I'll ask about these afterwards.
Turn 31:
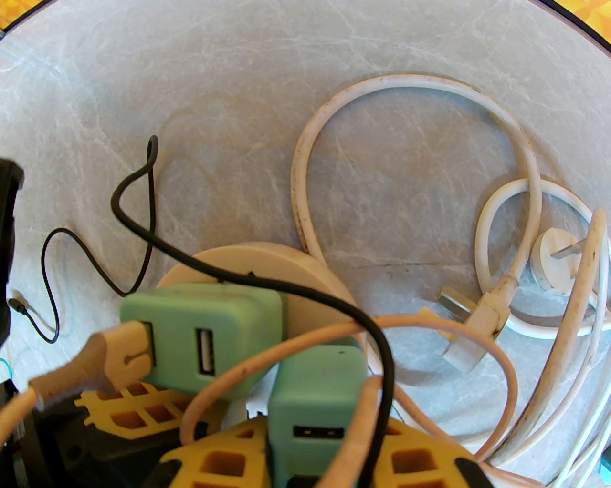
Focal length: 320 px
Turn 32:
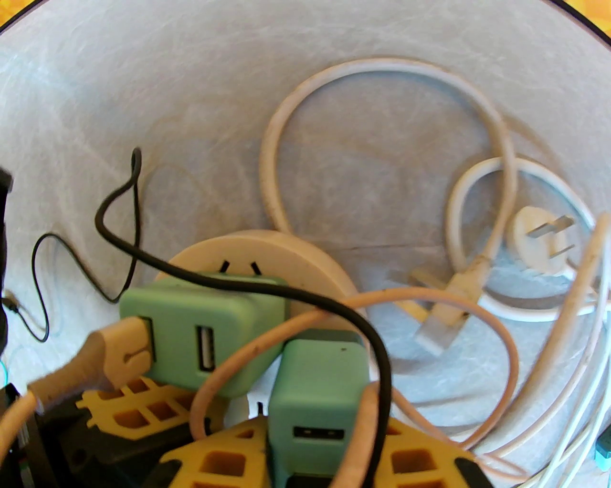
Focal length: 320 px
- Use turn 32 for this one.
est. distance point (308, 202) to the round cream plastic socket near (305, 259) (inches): 2
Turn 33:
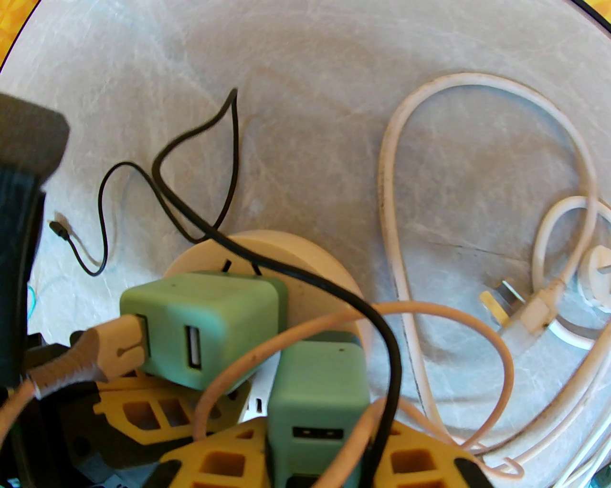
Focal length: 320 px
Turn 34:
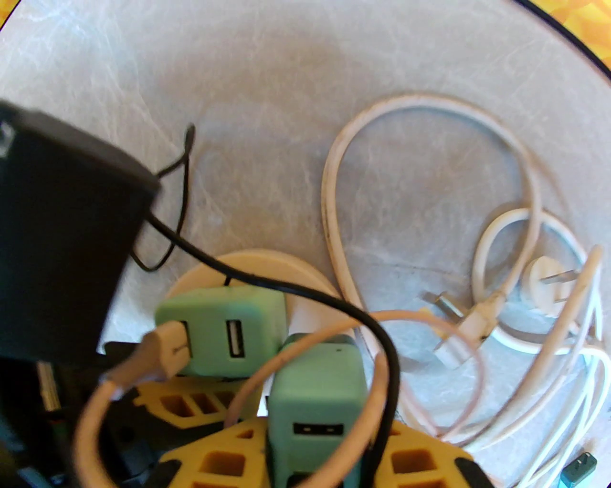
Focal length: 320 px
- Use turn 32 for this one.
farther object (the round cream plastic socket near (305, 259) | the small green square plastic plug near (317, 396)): round cream plastic socket
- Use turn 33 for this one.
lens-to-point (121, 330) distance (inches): 3
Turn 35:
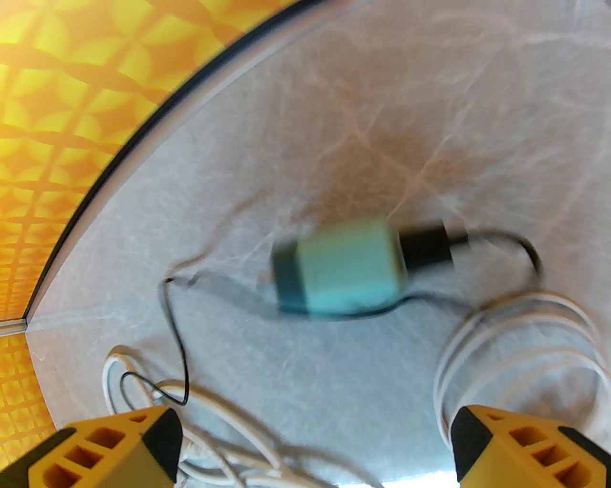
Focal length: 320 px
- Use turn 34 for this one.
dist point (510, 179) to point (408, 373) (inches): 5
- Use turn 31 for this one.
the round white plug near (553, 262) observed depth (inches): 5
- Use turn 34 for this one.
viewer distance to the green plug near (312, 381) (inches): 3
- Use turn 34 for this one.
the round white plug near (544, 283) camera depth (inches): 5
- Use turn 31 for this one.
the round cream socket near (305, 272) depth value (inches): 4
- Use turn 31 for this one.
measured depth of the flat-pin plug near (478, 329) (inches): 4
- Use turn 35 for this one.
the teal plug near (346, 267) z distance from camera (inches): 4
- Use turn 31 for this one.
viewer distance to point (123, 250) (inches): 6
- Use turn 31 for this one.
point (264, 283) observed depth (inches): 3
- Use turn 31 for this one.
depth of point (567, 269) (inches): 4
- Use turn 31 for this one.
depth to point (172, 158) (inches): 6
